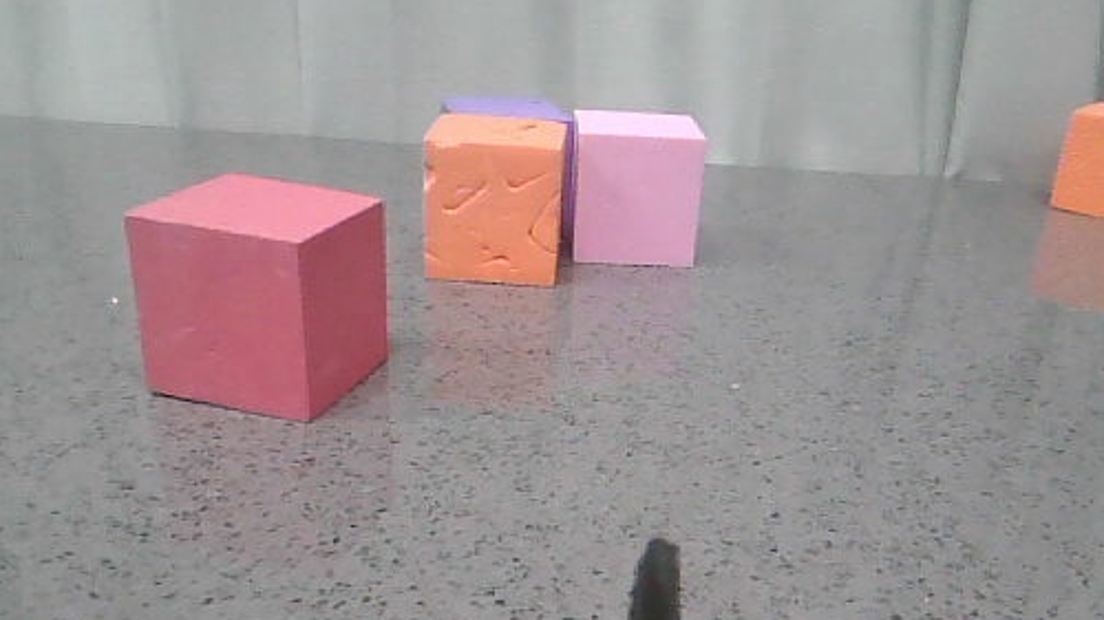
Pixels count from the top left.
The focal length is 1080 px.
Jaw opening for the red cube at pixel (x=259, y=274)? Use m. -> around 0.079 meters
